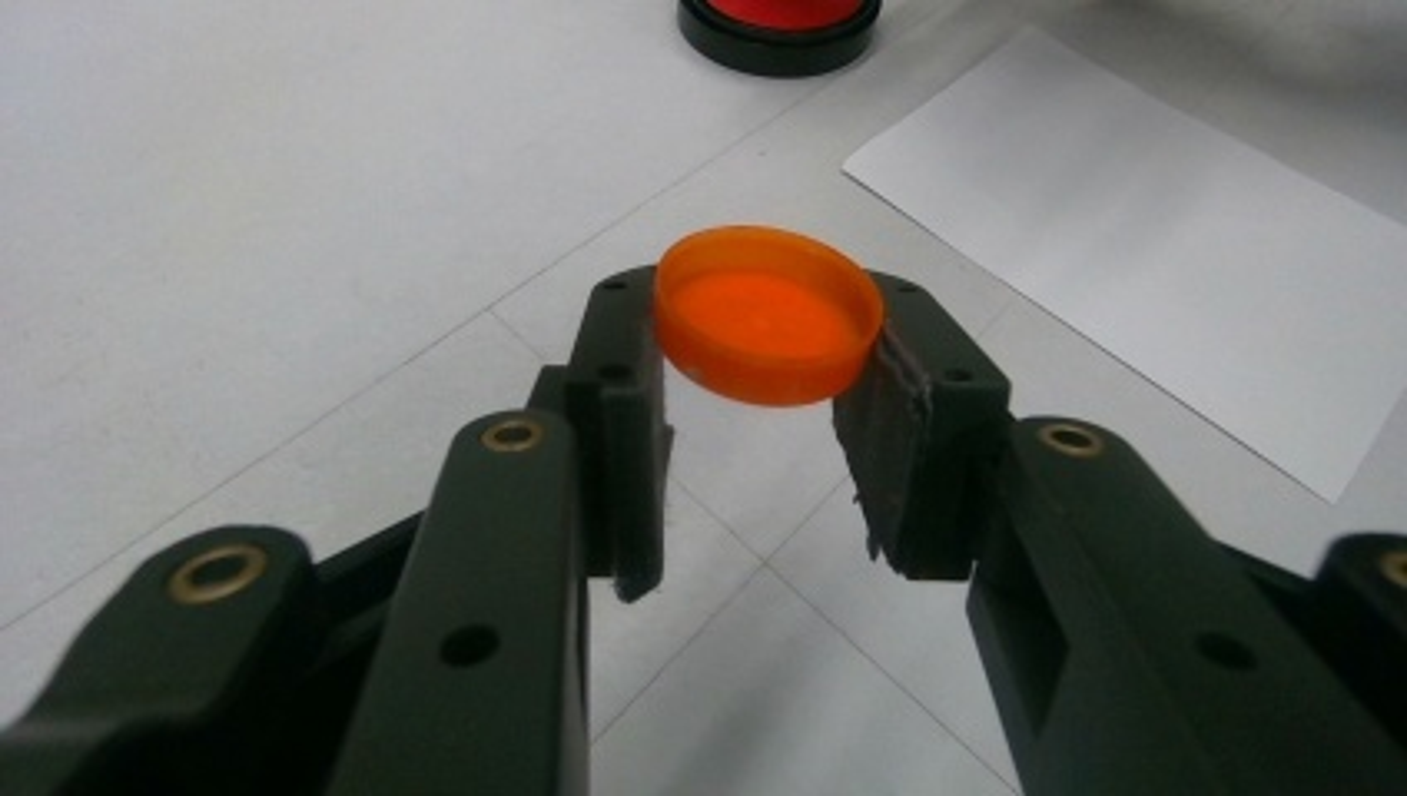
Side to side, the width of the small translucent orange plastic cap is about 3.2 centimeters.
